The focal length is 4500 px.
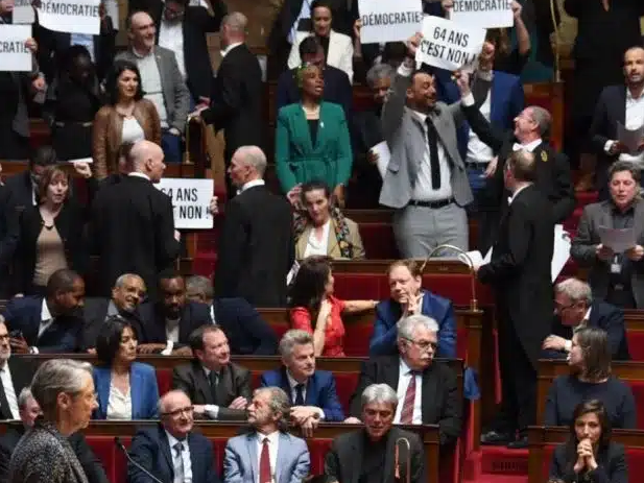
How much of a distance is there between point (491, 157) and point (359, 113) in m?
0.76

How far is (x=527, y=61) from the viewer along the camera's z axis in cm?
2445

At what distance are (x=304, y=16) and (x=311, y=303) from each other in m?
5.78

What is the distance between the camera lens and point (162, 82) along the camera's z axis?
22.6 m

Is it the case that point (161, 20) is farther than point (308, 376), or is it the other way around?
point (161, 20)

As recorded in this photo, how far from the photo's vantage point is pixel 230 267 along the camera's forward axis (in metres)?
19.2

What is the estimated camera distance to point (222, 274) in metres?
19.3

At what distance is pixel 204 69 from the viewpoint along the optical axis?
2343 cm

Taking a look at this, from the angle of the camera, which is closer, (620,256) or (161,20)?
(620,256)

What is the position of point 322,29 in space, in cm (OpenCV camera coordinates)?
(0, -110, 2340)

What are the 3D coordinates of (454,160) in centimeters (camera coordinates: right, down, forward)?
(61, -37, 2071)

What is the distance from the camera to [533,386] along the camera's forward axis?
19.1 metres

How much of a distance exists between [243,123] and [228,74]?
1.06 feet

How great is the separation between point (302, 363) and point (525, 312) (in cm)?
221

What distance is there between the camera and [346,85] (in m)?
22.4

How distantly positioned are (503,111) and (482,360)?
2.67 meters

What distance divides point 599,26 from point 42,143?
3008mm

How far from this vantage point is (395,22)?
74.5ft

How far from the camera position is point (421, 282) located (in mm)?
19437

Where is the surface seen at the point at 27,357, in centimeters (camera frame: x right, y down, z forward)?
(-116, 46, 1770)

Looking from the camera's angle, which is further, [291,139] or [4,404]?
[291,139]
